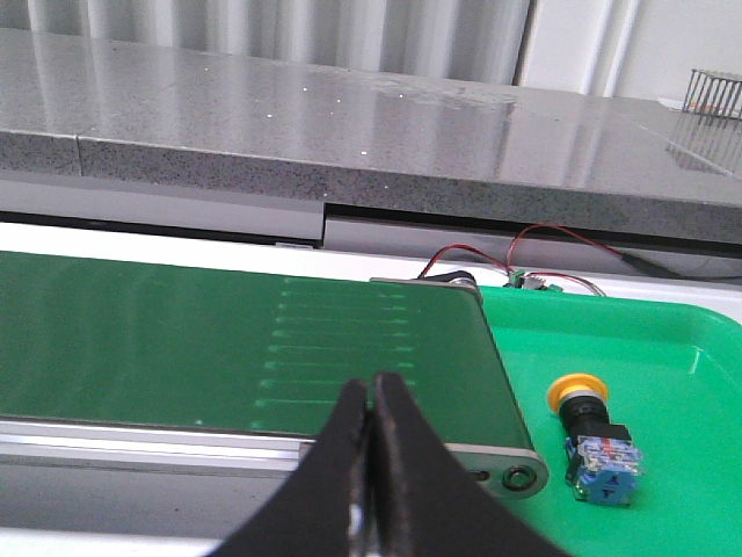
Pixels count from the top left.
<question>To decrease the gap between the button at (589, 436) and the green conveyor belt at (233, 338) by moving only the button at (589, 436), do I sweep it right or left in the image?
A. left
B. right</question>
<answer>A</answer>
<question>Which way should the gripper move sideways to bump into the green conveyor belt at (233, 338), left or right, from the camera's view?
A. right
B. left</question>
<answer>B</answer>
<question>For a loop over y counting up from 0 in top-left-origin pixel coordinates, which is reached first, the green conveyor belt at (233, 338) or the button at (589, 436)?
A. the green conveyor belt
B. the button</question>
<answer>A</answer>
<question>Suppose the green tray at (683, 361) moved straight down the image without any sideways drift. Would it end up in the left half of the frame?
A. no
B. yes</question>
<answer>A</answer>
